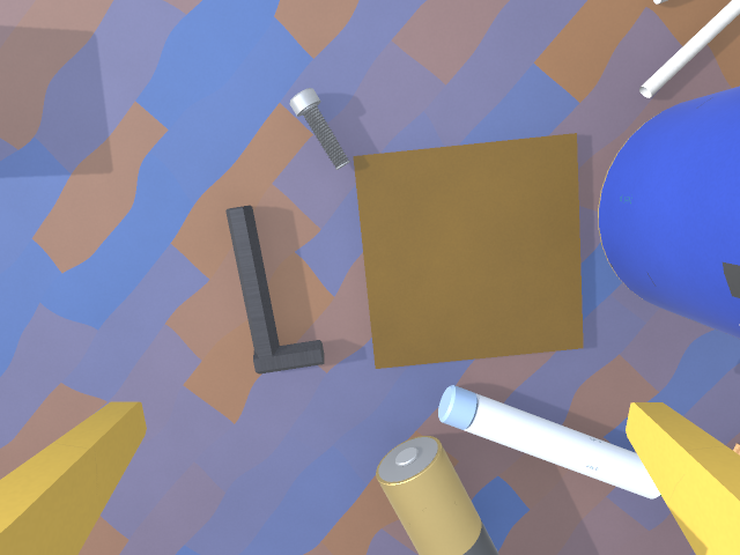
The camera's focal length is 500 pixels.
(1) From this vantage point, how far off is the tile @ <472, 250>?
Solution: Approximately 17.7 cm
(2) Range to the battery @ <431, 500>?
Solution: Approximately 16.8 cm
(3) From the camera, how far is the spot at <599, 231>?
Solution: Approximately 17.5 cm
(4) I'd like the distance from the camera to the marker @ <546, 439>.
Solution: Approximately 17.8 cm
(5) Along the viewing direction, how far away is the bolt @ <318, 125>?
Solution: Approximately 16.5 cm
(6) What depth would a depth sensor at the camera report for the hex key @ <261, 302>?
Solution: Approximately 17.4 cm
(7) How far into the scene is the spot at <101, 204>, counting from the camera?
Solution: Approximately 17.6 cm
